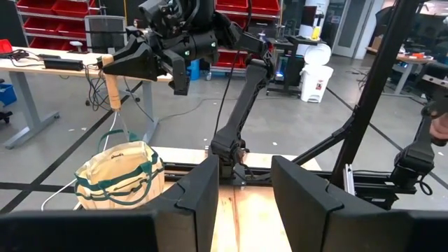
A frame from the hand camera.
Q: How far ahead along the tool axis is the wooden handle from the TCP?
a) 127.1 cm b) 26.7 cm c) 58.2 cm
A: b
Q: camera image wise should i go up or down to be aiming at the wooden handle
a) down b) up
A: b
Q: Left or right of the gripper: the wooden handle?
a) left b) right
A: a
